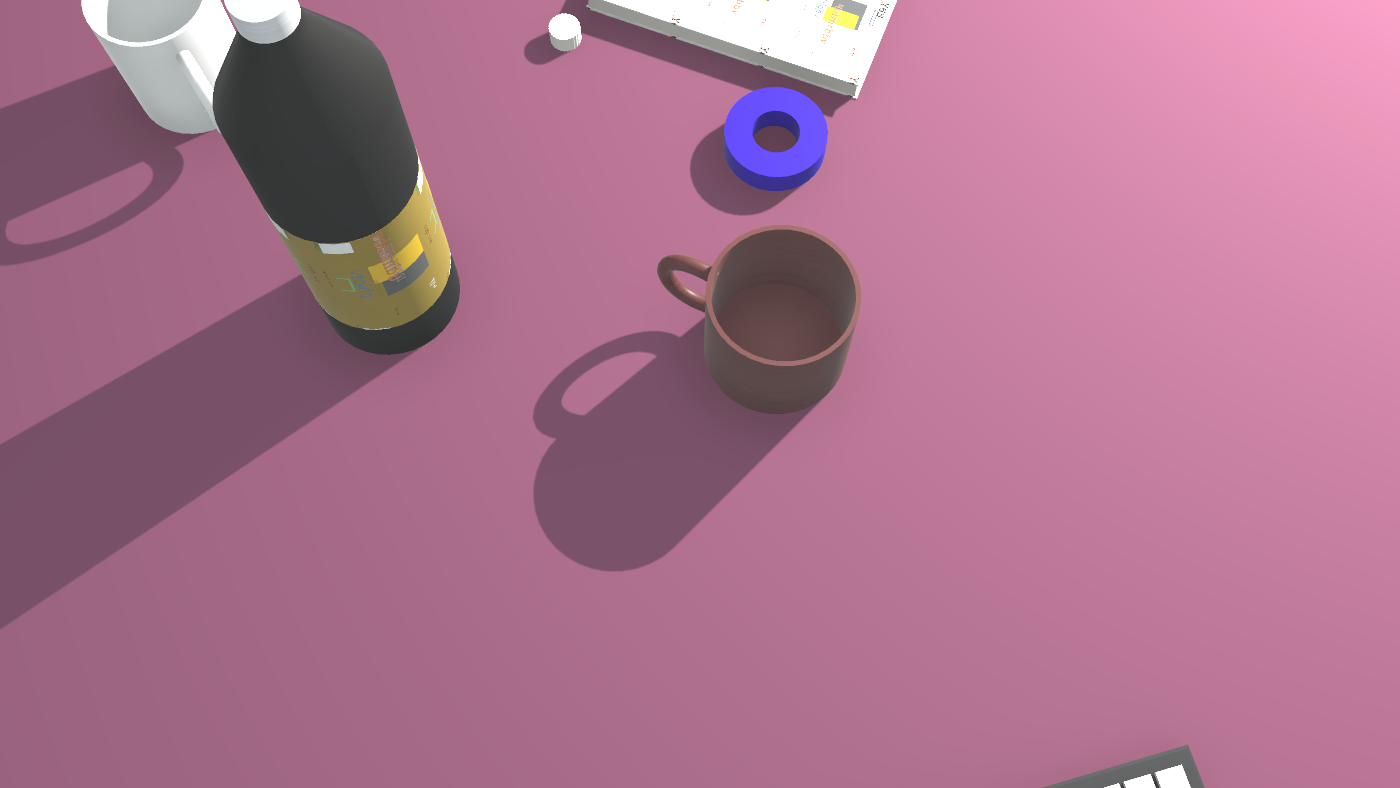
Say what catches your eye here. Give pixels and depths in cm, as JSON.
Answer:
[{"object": "bottle", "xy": [337, 173], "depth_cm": 69.9}, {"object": "cap", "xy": [565, 32], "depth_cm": 97.7}]

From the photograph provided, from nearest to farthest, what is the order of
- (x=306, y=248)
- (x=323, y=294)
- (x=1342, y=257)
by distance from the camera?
(x=306, y=248) < (x=323, y=294) < (x=1342, y=257)

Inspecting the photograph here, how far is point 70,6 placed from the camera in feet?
3.269

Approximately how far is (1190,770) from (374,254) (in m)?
0.541

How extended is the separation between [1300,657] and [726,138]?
480 mm

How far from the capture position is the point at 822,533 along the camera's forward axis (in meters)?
0.866

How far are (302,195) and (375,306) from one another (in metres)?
0.135

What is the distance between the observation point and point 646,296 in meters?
0.922

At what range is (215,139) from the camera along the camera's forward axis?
96.0 centimetres

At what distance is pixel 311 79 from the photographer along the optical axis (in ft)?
2.171

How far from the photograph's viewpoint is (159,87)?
0.909 metres

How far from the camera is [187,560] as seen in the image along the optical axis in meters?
0.856

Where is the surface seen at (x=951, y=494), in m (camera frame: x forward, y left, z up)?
(0.876, -0.155, -0.062)

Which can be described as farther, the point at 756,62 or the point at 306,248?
the point at 756,62

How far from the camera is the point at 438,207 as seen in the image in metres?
0.943

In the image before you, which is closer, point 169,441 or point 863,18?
point 169,441

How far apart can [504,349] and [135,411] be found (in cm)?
23.2

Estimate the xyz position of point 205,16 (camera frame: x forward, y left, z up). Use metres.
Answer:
(0.882, 0.307, 0.234)
